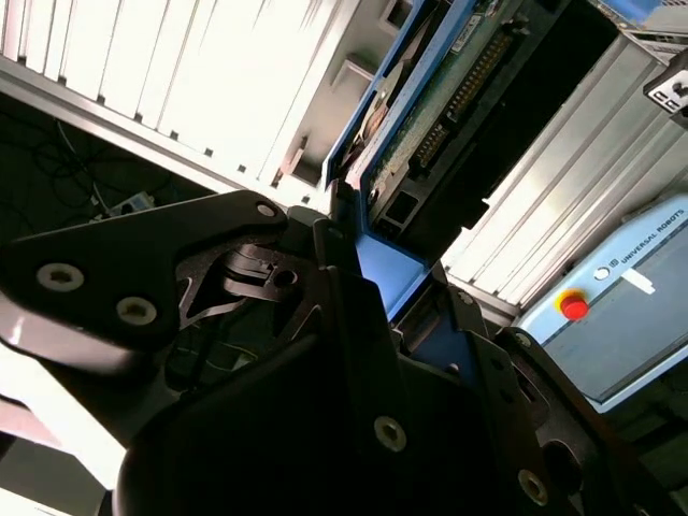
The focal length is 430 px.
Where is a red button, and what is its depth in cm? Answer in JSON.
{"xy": [574, 306], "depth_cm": 50.5}
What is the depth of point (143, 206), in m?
1.414
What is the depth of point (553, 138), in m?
0.459
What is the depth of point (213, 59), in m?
0.422
